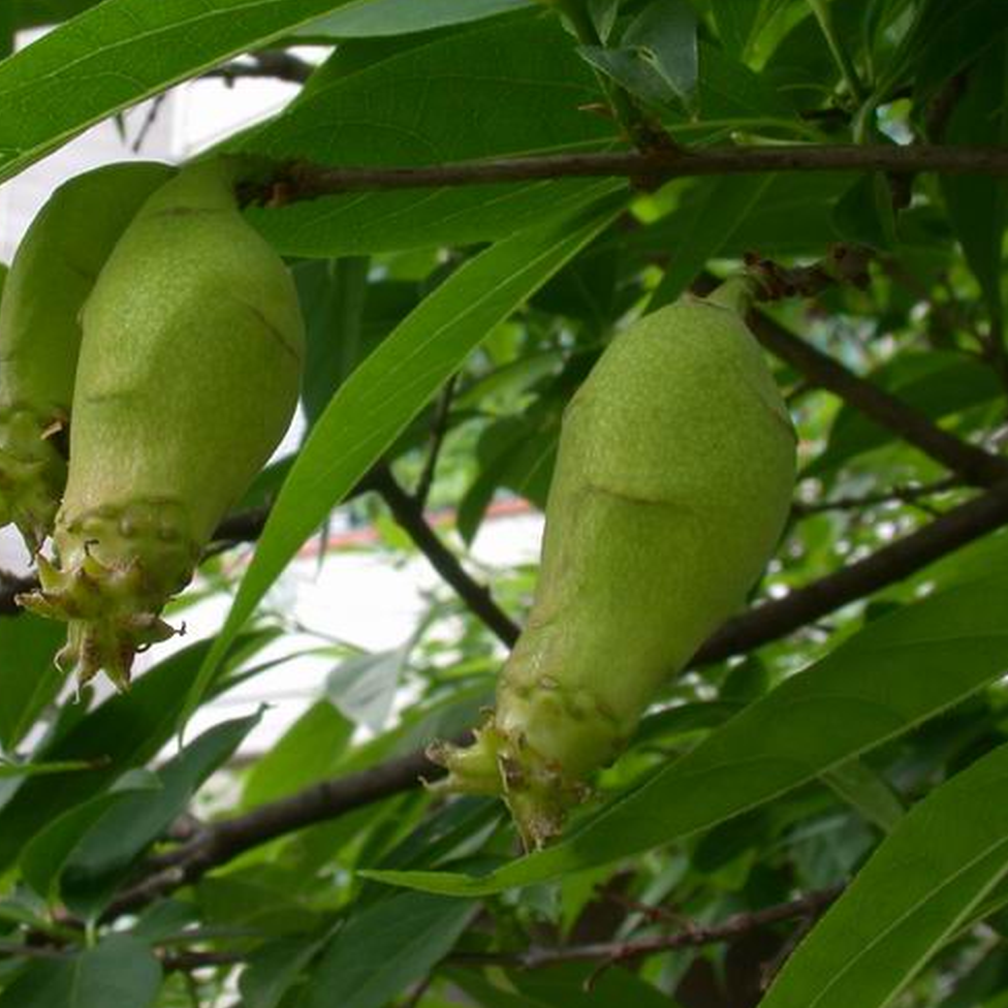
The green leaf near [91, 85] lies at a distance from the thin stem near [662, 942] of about 201 mm.
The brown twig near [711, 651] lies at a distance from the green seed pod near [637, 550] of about 199 mm.
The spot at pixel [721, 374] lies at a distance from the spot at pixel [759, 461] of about 11 mm.
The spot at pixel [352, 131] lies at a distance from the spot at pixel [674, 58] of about 41 mm.
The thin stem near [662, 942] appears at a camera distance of 447 mm.
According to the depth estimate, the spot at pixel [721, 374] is 290 mm from the camera.
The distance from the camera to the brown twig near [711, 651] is 474 mm.
